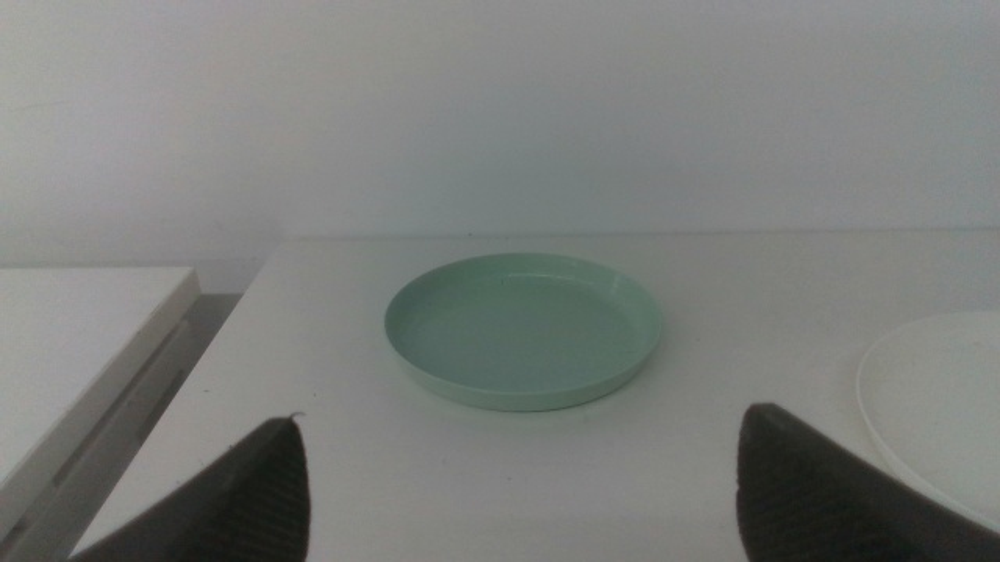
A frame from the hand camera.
Which direction and how far sideways to align the fingertips with the white dish near (938, 414), in cm?
23.9 right
If the gripper moves 80 cm in the direction it points, is it still short of the mint green dish near (524, 331), or not? (yes/no)
no
Measured only along the gripper's pointing direction, how far away from the fingertips is the white dish near (938, 414), in cm? Digits only.
23.5
